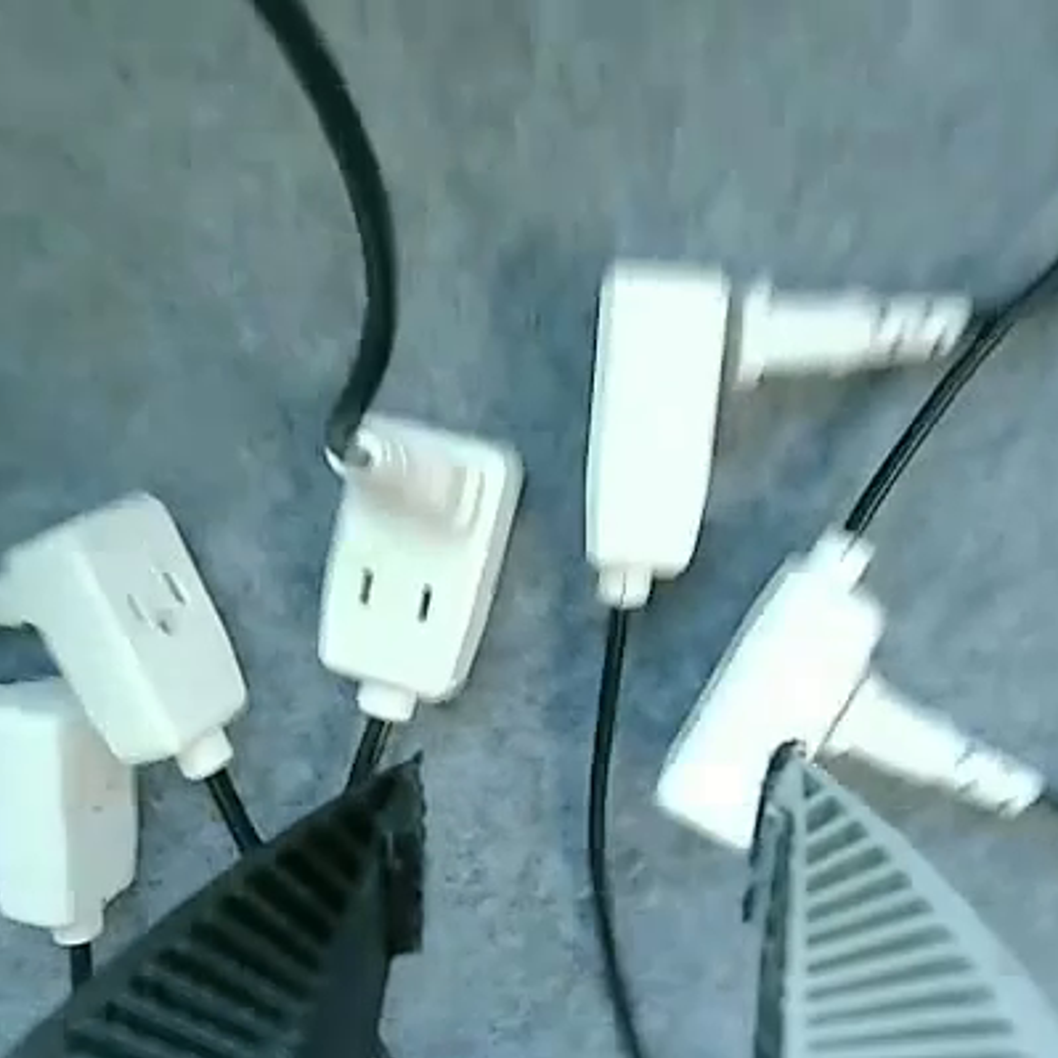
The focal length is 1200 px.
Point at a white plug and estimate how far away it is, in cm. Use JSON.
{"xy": [107, 584], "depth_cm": 23.2}
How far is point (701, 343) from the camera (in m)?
0.202
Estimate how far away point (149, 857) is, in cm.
27.4
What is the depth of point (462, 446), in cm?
22.1
